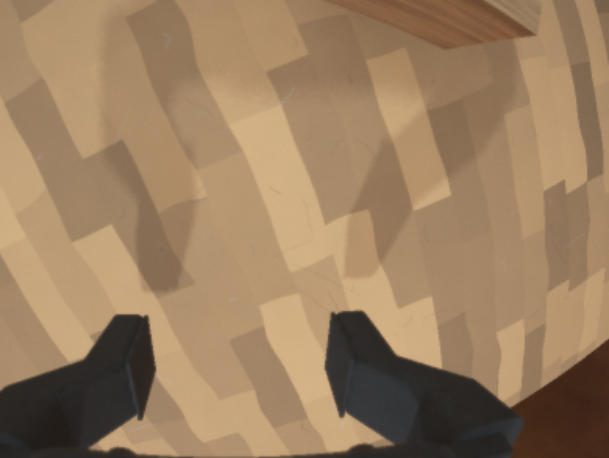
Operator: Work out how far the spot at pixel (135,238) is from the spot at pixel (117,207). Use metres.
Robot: 0.011
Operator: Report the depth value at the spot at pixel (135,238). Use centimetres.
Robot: 10.6
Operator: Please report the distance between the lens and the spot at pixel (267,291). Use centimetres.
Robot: 12.0
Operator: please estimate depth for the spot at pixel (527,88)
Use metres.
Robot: 0.118
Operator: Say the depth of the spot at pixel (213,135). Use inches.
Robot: 4.0
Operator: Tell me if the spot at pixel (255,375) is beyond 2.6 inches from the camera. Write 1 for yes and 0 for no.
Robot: 1
